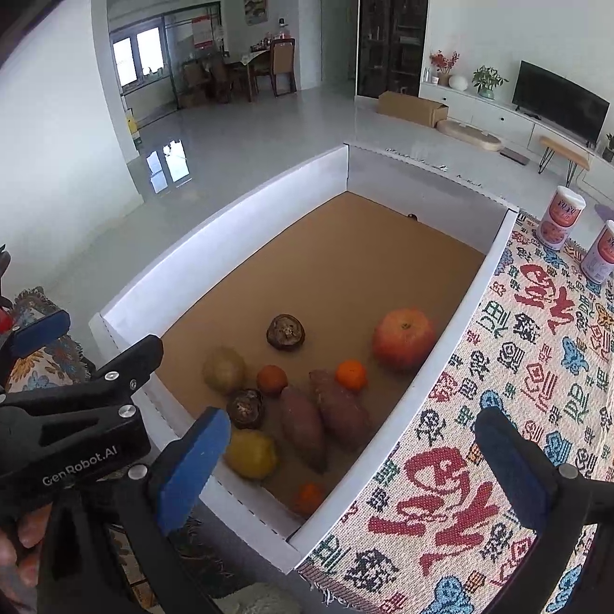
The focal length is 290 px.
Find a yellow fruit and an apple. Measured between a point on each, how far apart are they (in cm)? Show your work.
Yellow fruit: pixel (251, 454), depth ~ 22.2 cm
Apple: pixel (404, 338), depth ~ 28.2 cm
Gap across the image ~ 17.0 cm
Depth gap = 28.2 - 22.2 = 6.0 cm
Total distance = sqrt(gap across the image**2 + depth gap**2) = sqrt(17.0**2 + 6.0**2) = 18.0 cm
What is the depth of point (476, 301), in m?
0.25
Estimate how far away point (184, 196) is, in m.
1.52
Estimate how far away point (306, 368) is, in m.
0.32
